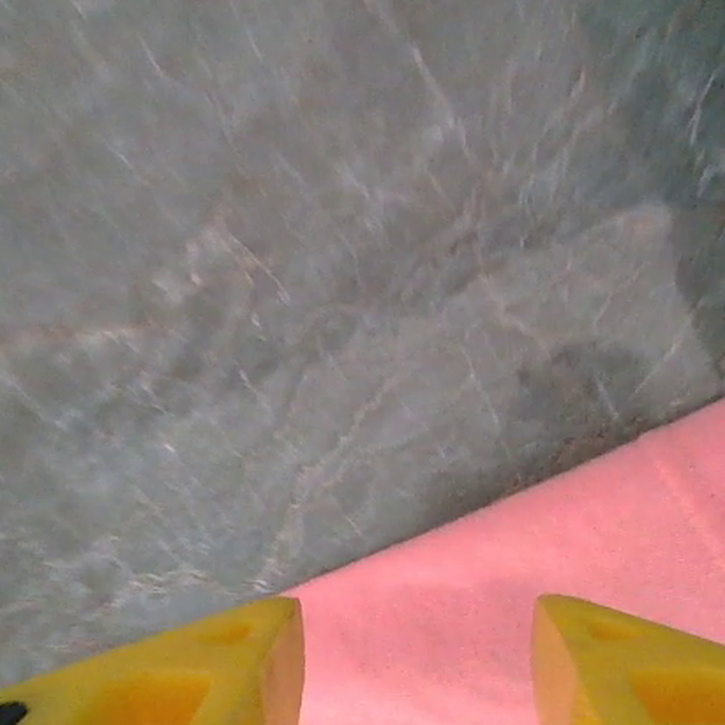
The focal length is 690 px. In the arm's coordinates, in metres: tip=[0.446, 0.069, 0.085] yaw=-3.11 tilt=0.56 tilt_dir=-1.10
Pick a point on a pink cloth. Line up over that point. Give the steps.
Pink cloth: at (692, 531)
Spot straight below the gripper: (491, 537)
Gap right in the picture ≈ 0.043 m
Gap up in the picture ≈ 0.003 m
Picture right, in the arm's axes = (cos(yaw), sin(yaw)) = (cos(-3.11), sin(-3.11)) = (-1.000, -0.032)
Picture up, in the arm's axes = (-sin(yaw), cos(yaw)) = (0.032, -1.000)
Move = gap right × picture right + gap up × picture up = 0.043 × (-1.000, -0.032) + 0.003 × (0.032, -1.000) = (-0.043, -0.004) m
New position = tip + move = (0.446, 0.069) + (-0.043, -0.004) = (0.403, 0.065) m
Distance to move = √((-0.043)² + (-0.004)²) = 0.043 m
Lined up already (within 0.02 m)? 0.043 ≥ 0.02, so no
